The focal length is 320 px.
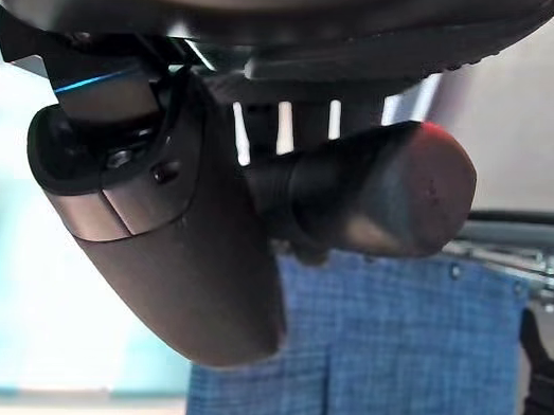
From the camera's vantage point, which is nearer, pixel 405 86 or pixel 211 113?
pixel 211 113

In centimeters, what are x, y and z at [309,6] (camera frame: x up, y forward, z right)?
(2.7, 4.4, 0.4)

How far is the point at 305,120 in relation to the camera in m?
0.112

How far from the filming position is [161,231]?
0.060m

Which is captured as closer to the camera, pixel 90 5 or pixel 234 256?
pixel 90 5

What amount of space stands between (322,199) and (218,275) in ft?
0.109

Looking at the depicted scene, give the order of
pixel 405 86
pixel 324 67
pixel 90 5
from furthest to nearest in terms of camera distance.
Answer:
pixel 405 86 > pixel 324 67 > pixel 90 5

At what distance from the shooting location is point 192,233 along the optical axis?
62 mm

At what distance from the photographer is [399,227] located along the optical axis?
0.244ft

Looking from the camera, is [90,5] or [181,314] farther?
[181,314]

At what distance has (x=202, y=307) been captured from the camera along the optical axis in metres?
0.072

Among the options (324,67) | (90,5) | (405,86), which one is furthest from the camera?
(405,86)

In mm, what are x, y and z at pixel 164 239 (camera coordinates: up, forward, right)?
(-6, 61, -22)

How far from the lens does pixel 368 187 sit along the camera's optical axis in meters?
0.074

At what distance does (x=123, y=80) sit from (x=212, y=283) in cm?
4.3

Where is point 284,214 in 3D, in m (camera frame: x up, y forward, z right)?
(-0.002, 0.094, 0.002)

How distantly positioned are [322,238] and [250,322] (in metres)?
0.029

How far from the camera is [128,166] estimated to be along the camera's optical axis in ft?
0.185

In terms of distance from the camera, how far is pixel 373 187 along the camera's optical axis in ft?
0.240

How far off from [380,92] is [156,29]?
0.067m

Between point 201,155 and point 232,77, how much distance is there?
0.074 ft

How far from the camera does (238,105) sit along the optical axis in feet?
0.341
